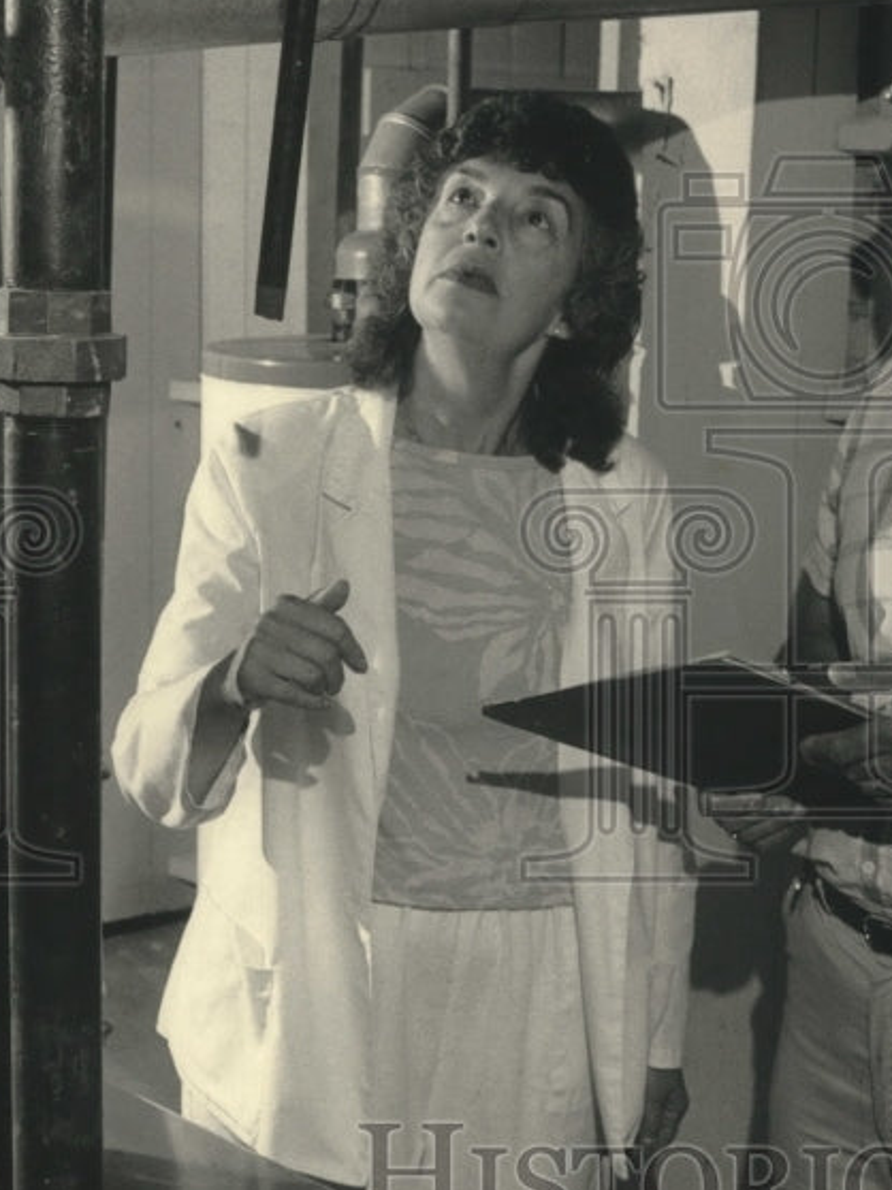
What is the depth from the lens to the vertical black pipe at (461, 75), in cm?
227.3
